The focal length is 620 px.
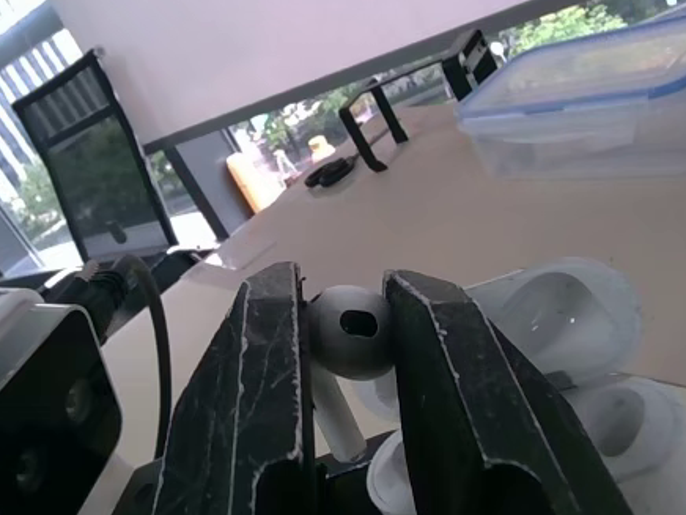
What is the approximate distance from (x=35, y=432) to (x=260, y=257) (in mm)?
548

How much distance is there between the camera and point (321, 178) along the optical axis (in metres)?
0.732

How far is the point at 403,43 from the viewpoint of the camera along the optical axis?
96.1cm

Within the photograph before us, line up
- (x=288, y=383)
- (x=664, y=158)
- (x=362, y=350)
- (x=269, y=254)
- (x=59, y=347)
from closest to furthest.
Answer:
(x=288, y=383), (x=362, y=350), (x=59, y=347), (x=664, y=158), (x=269, y=254)

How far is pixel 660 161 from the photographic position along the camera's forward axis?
1.390 feet

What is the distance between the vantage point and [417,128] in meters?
0.745

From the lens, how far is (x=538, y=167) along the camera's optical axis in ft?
1.646

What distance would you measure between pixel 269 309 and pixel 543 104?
16.97 inches

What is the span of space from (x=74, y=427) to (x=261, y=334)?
0.073 m

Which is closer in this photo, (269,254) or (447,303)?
(447,303)

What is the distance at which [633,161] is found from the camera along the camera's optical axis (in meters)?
0.436

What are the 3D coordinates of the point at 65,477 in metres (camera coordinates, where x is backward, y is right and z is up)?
(-0.121, -0.055, -0.043)

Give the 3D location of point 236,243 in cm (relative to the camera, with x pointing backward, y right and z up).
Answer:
(-72.6, -12.6, 1.7)

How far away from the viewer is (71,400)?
124 millimetres

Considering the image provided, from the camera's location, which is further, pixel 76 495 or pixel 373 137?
pixel 373 137

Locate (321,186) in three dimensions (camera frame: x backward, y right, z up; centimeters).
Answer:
(-73.9, -2.6, 8.6)

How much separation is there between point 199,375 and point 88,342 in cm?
7.5

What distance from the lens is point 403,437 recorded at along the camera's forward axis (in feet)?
0.303

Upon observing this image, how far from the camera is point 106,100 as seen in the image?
4.134 ft

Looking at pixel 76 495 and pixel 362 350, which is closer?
pixel 362 350

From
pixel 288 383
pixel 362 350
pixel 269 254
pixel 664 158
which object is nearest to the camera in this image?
pixel 288 383

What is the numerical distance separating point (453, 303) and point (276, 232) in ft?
2.041

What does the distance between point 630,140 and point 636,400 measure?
0.378 metres
